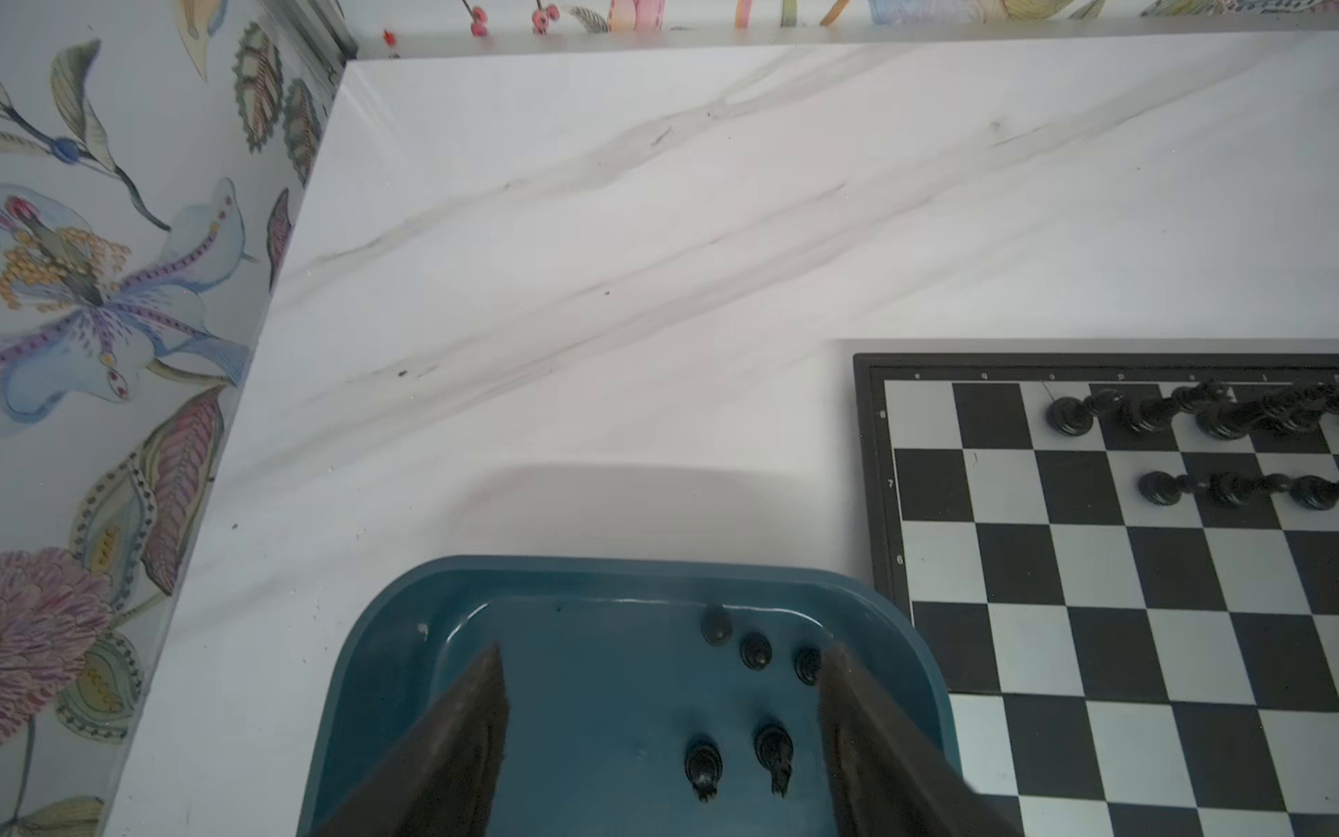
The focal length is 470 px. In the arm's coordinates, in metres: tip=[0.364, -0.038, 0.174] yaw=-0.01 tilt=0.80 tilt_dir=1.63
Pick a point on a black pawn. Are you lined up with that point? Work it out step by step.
Black pawn: pixel (1160, 486)
Going straight down, the gripper lands at: (679, 619)
Gap right in the image ~ 0.236 m
Gap up in the image ~ 0.056 m
Image right, in the arm's axes = (cos(yaw), sin(yaw)) = (cos(-0.01), sin(-0.01)) = (1.000, -0.010)
Image up, in the arm's axes = (-sin(yaw), cos(yaw)) = (0.010, 1.000)
Move = gap right * image right + gap up * image up = 0.236 * (1.000, -0.010) + 0.056 * (0.010, 1.000) = (0.237, 0.054) m
Goal = tip + move = (0.364, -0.038) + (0.237, 0.054) = (0.601, 0.016) m
Distance to move = sqrt(0.237**2 + 0.054**2) = 0.243 m
Lined up (within 0.02 m)? 0.243 >= 0.02, so no
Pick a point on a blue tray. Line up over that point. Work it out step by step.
Blue tray: pixel (621, 684)
Going straight down, the gripper lands at: (679, 619)
Gap right in the image ~ -0.031 m
Gap up in the image ~ -0.028 m
Image right, in the arm's axes = (cos(yaw), sin(yaw)) = (cos(-0.01), sin(-0.01)) = (1.000, -0.010)
Image up, in the arm's axes = (-sin(yaw), cos(yaw)) = (0.010, 1.000)
Move = gap right * image right + gap up * image up = -0.031 * (1.000, -0.010) + (-0.028) * (0.010, 1.000) = (-0.031, -0.028) m
Goal = tip + move = (0.364, -0.038) + (-0.031, -0.028) = (0.333, -0.066) m
Distance to move = sqrt((-0.031)**2 + (-0.028)**2) = 0.042 m
Lined up before the move (within 0.02 m)? 0.042 >= 0.02, so no
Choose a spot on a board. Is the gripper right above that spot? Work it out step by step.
Board: pixel (1127, 629)
Going straight down, the gripper lands at: (679, 619)
Gap right in the image ~ 0.208 m
Gap up in the image ~ -0.004 m
Image right, in the arm's axes = (cos(yaw), sin(yaw)) = (cos(-0.01), sin(-0.01)) = (1.000, -0.010)
Image up, in the arm's axes = (-sin(yaw), cos(yaw)) = (0.010, 1.000)
Move = gap right * image right + gap up * image up = 0.208 * (1.000, -0.010) + (-0.004) * (0.010, 1.000) = (0.208, -0.006) m
Goal = tip + move = (0.364, -0.038) + (0.208, -0.006) = (0.572, -0.044) m
Distance to move = sqrt(0.208**2 + (-0.006)**2) = 0.208 m
Lined up (within 0.02 m)? 0.208 >= 0.02, so no
